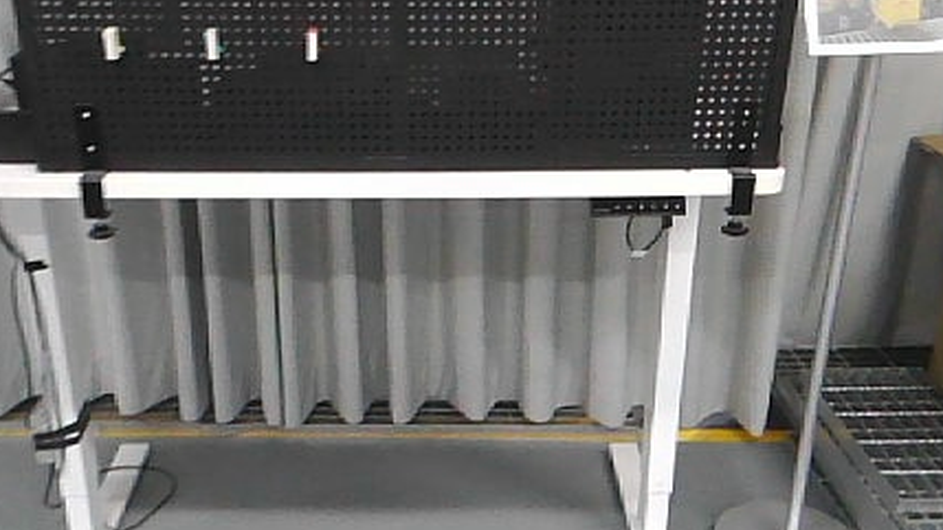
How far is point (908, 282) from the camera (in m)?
2.517
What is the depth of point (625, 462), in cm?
230.2
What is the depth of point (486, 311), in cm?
232.5
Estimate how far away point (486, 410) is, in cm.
242.1
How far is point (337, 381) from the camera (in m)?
2.436
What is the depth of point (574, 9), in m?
1.389
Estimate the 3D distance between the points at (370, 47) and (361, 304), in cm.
97.3
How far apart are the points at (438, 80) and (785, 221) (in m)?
1.056
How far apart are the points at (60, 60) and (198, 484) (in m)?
1.021
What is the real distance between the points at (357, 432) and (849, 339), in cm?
118.8
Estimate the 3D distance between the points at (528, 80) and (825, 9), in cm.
51.0
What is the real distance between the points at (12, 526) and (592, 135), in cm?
143.0
